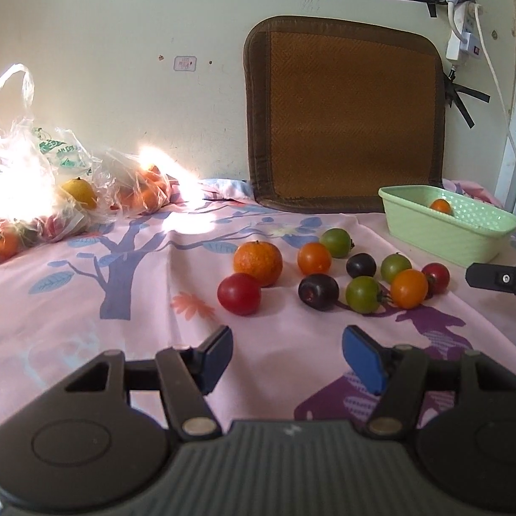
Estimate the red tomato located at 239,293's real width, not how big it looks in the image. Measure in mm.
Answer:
Somewhere near 30 millimetres.
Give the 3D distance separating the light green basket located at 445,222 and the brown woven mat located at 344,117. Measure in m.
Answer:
Straight line: 0.277 metres.
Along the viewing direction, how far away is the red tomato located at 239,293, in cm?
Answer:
The camera is 20.7 centimetres from the red tomato located at 239,293.
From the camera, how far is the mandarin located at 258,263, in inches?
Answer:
The depth is 9.3 inches.
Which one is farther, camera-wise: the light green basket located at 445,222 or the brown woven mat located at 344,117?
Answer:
The brown woven mat, by depth.
